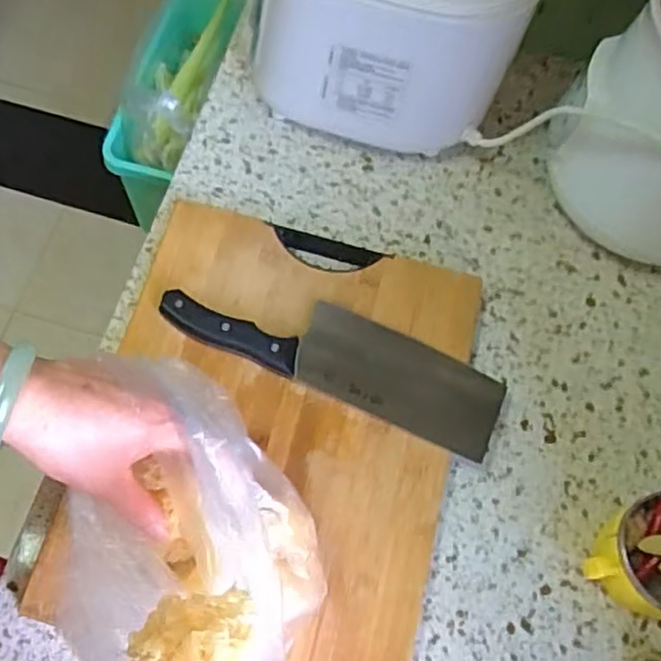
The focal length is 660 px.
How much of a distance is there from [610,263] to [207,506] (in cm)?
52.3

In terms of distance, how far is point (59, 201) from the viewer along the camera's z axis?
5.151 feet

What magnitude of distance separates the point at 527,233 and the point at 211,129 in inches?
13.09

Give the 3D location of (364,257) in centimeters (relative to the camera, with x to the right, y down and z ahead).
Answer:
(2.7, -6.3, 65.3)

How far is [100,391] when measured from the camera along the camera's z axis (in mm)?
338

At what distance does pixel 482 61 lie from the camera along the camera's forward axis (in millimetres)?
636

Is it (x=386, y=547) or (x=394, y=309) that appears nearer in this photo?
(x=386, y=547)

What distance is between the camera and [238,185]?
0.691 meters

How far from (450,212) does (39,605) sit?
20.78 inches

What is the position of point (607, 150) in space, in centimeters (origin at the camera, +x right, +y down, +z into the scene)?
(22.8, -14.4, 64.1)

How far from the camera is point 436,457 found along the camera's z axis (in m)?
0.554

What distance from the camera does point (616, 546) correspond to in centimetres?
53.0

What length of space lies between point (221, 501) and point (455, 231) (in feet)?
1.432

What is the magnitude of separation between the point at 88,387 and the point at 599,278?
530 mm

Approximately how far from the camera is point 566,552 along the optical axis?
0.561 meters

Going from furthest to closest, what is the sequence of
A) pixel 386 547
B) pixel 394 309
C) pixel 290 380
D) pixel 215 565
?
pixel 394 309
pixel 290 380
pixel 386 547
pixel 215 565

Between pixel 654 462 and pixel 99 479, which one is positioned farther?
pixel 654 462

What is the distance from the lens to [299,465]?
53.2cm

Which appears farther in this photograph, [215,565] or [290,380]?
[290,380]

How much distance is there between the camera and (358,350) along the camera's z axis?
0.582 meters

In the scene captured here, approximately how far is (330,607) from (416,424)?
0.168 meters

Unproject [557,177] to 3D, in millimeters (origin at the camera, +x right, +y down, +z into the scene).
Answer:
(207, -136, 705)

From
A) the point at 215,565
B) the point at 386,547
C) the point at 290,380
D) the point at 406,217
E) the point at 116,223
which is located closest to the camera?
the point at 215,565
